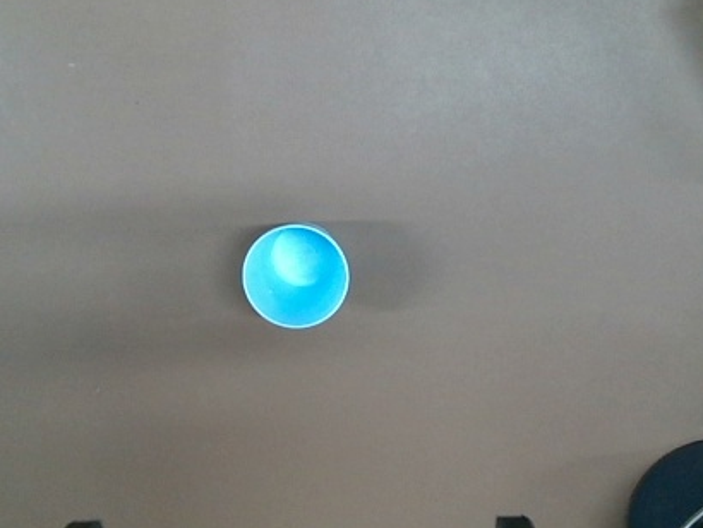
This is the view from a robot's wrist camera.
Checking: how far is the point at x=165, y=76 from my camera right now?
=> Maybe 53.4 centimetres.
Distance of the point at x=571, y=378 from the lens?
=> It's about 57.9 centimetres away.
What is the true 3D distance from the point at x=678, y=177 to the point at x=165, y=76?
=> ~42.2 centimetres
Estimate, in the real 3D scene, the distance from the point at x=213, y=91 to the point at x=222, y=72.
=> ~1.6 centimetres
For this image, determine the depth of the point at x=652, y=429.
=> Somewhere near 58.7 centimetres.
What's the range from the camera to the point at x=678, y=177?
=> The camera is 54.2 centimetres from the point at x=678, y=177.
